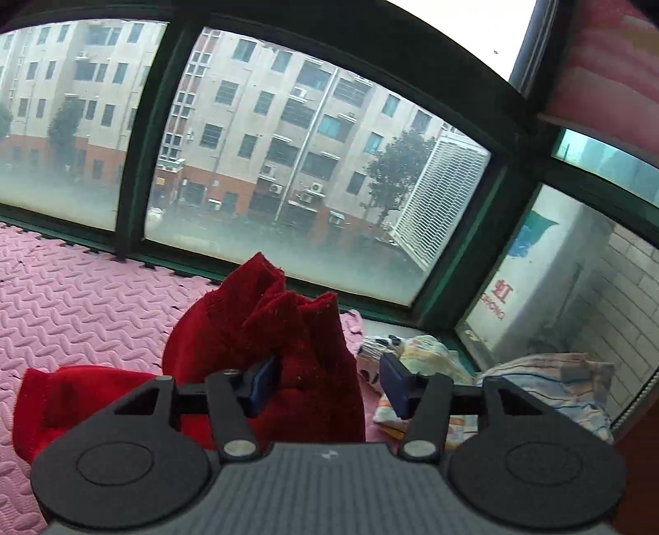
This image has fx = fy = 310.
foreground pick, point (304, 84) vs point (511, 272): Point (304, 84).
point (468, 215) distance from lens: 54.2 cm.
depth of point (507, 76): 39.6 cm.
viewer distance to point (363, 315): 56.2 cm.
